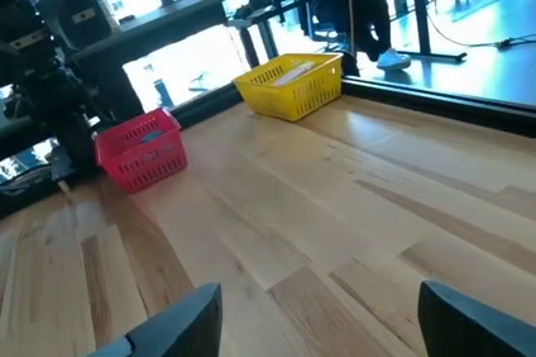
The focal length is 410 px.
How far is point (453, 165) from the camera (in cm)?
37.2
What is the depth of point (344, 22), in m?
3.01
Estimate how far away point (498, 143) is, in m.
0.38
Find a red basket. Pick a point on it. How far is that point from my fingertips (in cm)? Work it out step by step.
Where the fingertips would meet: at (325, 299), depth ≈ 10.9 cm
Red basket: at (139, 160), depth ≈ 52.8 cm
Forward = object depth - fingertip depth = 52.8 - 10.9 = 41.9 cm
Right of the fingertips ≈ -19.8 cm
Down from the fingertips ≈ -10.7 cm
Total distance = √(forward² + right² + down²) = √(41.9² + (-19.8)² + (-10.7)²) = 47.6 cm
